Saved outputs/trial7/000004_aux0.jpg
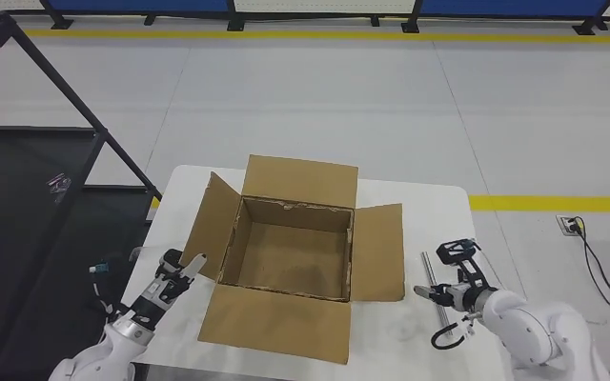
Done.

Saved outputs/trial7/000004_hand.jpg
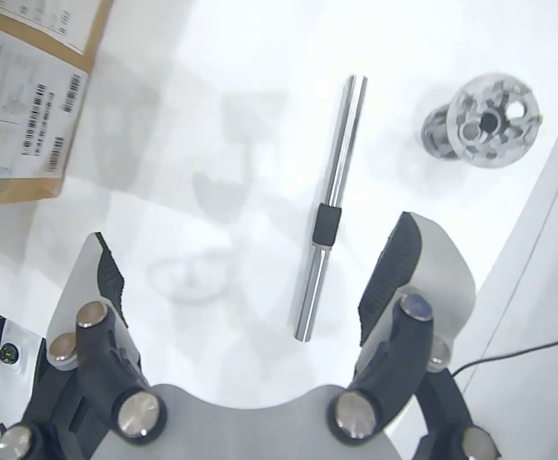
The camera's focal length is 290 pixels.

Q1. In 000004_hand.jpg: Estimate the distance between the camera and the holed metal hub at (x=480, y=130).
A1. Approximately 18.9 centimetres.

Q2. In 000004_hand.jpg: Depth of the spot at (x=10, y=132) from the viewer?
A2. Approximately 19.0 centimetres.

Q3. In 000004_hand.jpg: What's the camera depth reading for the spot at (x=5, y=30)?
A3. Approximately 15.4 centimetres.

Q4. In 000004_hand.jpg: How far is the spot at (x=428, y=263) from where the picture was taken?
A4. Approximately 8.7 centimetres.

